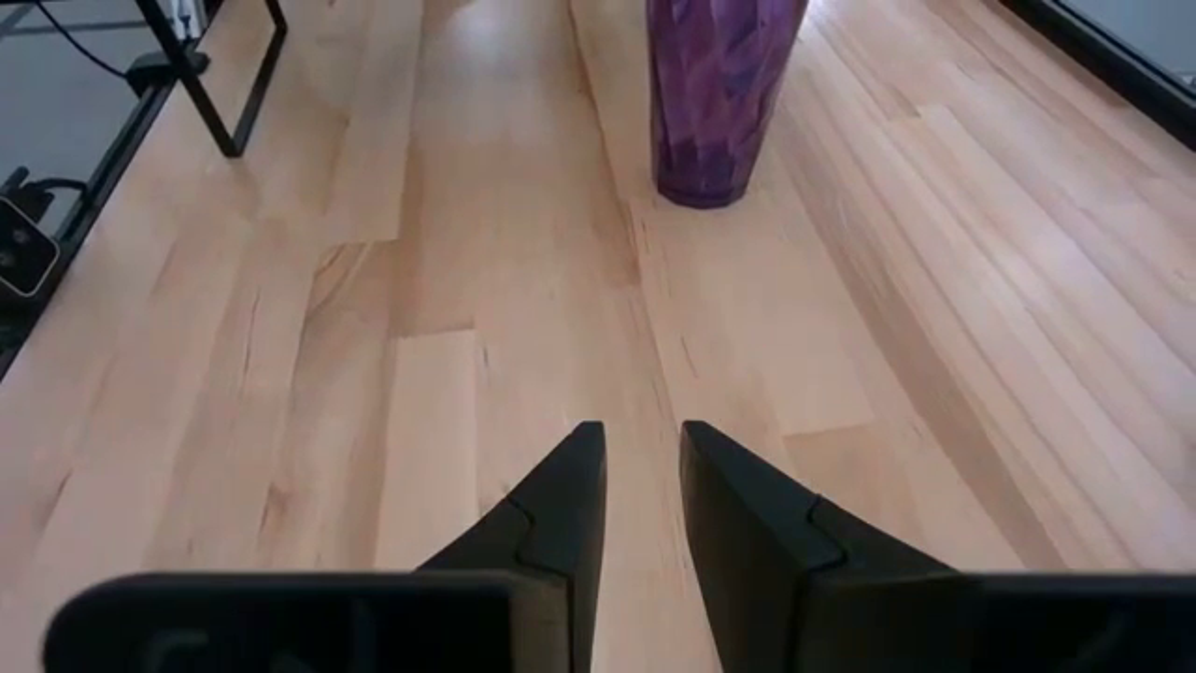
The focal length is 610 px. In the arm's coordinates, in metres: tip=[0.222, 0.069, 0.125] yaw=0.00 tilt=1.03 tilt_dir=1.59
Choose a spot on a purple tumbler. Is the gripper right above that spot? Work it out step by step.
Purple tumbler: pixel (720, 40)
Going straight down, the gripper lands at: (635, 640)
Gap right in the picture ≈ 0.051 m
Gap up in the picture ≈ 0.255 m
Picture right, in the arm's axes = (cos(yaw), sin(yaw)) = (cos(0.00), sin(0.00)) = (1.000, 0.000)
Picture up, in the arm's axes = (-sin(yaw), cos(yaw)) = (0.000, 1.000)
Move = gap right × picture right + gap up × picture up = 0.051 × (1.000, 0.000) + 0.255 × (0.000, 1.000) = (0.051, 0.255) m
Goal = tip + move = (0.222, 0.069) + (0.051, 0.255) = (0.273, 0.324) m
Length of the move = √(0.051² + 0.255²) = 0.260 m
Lined up (within 0.02 m)? 0.260 ≥ 0.02, so no
